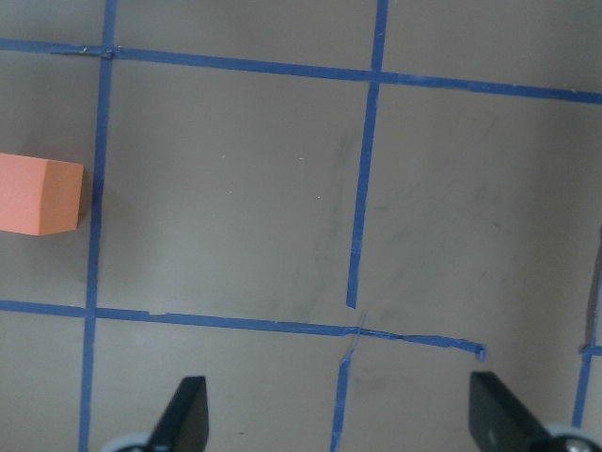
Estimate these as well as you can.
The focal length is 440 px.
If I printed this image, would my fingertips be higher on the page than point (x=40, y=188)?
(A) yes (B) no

B

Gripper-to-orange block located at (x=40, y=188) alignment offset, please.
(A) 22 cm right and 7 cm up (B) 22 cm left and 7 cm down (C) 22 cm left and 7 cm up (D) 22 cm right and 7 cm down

C

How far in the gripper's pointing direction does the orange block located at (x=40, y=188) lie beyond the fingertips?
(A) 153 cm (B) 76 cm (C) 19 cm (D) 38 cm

C

